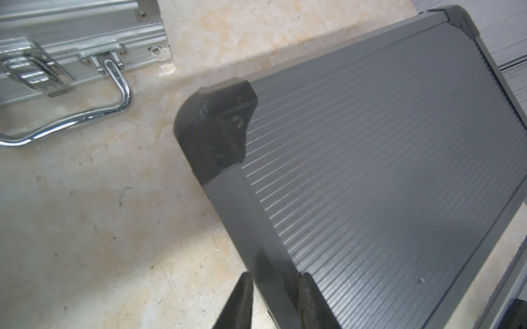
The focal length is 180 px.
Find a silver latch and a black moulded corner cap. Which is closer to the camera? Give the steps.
Silver latch: at (50, 76), depth ≈ 14.0 cm
Black moulded corner cap: at (215, 114), depth ≈ 9.9 cm
Depths: 9.9 < 14.0
Closer to the camera: black moulded corner cap
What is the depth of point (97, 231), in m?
0.150
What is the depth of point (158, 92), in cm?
18.3
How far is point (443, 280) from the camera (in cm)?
12.6
